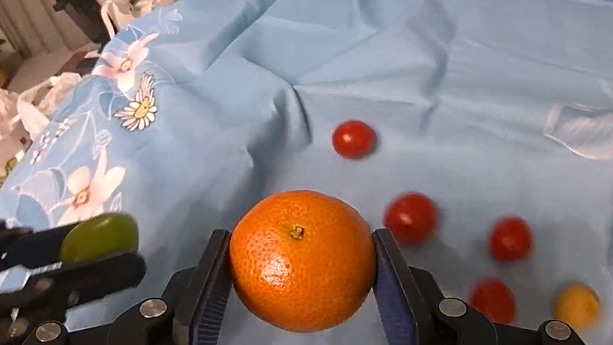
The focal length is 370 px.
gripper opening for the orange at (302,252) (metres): 0.041
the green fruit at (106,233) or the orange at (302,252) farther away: green fruit
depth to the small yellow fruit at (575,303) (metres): 0.135
